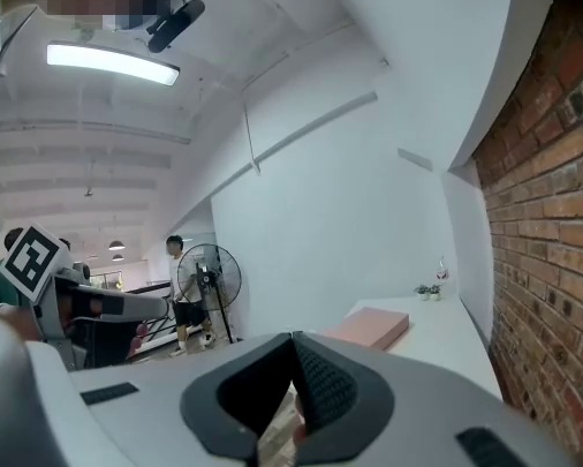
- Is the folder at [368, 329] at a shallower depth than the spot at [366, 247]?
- yes
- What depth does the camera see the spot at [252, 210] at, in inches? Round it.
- The depth is 71 inches.
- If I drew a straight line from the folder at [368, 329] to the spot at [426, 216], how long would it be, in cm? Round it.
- Best guess: 77 centimetres.
